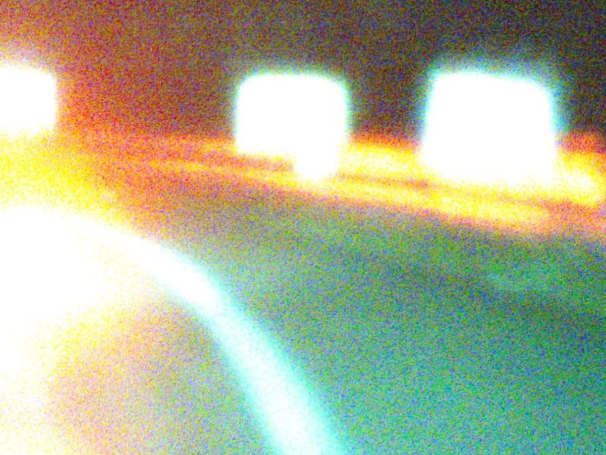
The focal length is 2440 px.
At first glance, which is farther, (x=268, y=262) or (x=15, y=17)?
(x=15, y=17)

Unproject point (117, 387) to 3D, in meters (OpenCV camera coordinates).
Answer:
(-0.97, 0.83, 12.70)

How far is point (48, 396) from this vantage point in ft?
41.8

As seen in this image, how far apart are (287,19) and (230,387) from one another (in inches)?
1029

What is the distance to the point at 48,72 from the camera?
55.4m

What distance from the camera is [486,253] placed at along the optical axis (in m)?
26.5

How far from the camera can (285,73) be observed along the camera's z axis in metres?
40.5

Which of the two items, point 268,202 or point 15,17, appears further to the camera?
point 15,17

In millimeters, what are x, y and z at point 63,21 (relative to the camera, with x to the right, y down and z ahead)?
(-5458, -4634, 55309)

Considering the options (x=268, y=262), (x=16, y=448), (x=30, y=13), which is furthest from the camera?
(x=30, y=13)

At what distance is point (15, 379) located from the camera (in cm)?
1267

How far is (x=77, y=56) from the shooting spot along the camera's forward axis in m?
55.5

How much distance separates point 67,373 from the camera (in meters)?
12.8

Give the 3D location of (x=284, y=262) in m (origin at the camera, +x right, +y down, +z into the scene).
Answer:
(-0.31, 0.57, 40.68)

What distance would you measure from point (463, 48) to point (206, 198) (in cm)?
1026

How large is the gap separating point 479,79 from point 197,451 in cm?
1962

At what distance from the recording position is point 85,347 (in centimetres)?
1272

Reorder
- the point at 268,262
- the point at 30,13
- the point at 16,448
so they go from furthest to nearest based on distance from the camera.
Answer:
the point at 30,13
the point at 268,262
the point at 16,448

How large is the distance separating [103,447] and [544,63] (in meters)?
20.1

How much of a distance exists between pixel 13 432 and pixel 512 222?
19201 mm

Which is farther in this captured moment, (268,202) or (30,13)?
(30,13)

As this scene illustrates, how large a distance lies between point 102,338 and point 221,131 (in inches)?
1096

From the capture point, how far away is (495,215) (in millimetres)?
31261
